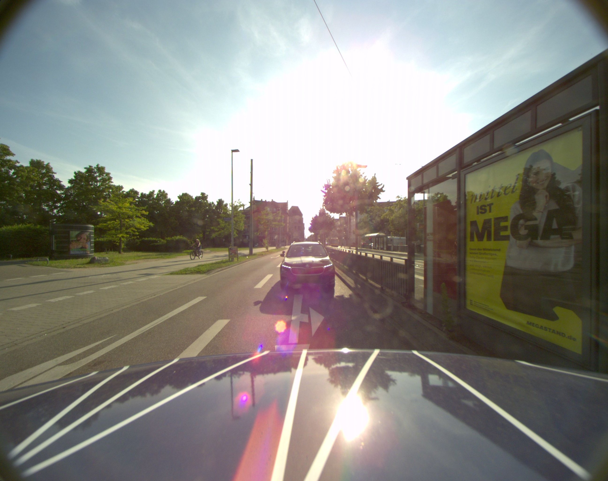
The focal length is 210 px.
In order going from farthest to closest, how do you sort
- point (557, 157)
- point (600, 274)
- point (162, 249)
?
point (162, 249)
point (557, 157)
point (600, 274)

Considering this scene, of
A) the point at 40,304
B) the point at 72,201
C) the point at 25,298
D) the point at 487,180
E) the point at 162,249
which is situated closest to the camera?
the point at 487,180

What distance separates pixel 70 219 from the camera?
31.0 m

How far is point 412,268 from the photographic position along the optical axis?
4.12 metres

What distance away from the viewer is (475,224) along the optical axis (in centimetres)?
253

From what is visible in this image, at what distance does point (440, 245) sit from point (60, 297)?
986cm

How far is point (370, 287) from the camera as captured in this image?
268 inches

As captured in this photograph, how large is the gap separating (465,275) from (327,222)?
26122mm

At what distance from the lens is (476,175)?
2.47 m

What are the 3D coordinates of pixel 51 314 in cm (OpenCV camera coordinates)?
(-602, 168, 506)

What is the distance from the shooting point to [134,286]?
26.0ft

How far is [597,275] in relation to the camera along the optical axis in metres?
1.46

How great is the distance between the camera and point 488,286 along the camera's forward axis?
2.34 m

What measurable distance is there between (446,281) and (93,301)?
872 cm

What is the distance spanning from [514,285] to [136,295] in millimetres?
8940

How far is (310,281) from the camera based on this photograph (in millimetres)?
6104

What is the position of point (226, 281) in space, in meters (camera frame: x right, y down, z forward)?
(-3.47, 1.70, 9.43)

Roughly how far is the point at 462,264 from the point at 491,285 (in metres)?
0.43

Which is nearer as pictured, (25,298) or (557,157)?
(557,157)

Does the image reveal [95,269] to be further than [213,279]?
Yes

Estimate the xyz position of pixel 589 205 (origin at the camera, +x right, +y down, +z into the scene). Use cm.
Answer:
(200, -26, 150)

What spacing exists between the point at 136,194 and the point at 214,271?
121 feet

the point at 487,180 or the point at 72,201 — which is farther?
the point at 72,201
